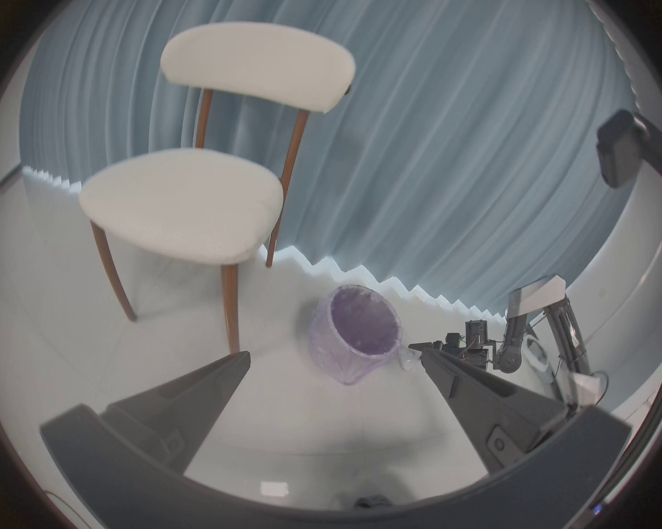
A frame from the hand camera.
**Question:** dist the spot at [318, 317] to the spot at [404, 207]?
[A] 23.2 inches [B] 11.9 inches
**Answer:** A

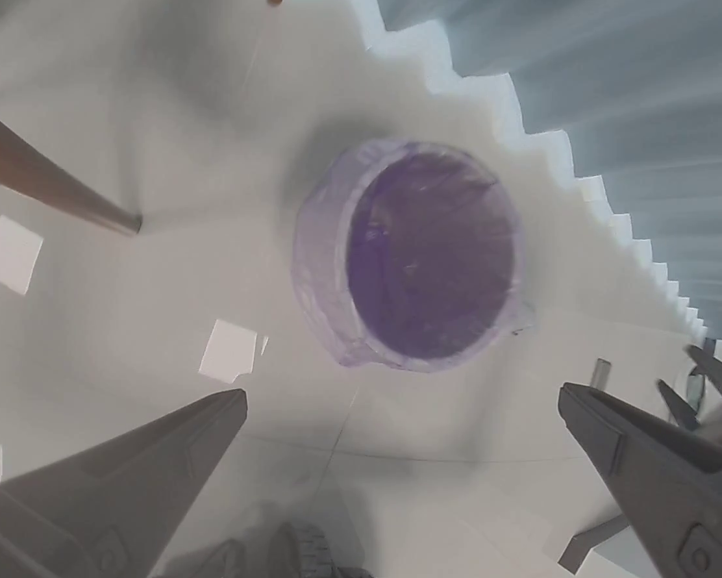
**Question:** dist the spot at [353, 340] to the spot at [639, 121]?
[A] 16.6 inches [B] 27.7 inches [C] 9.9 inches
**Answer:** B

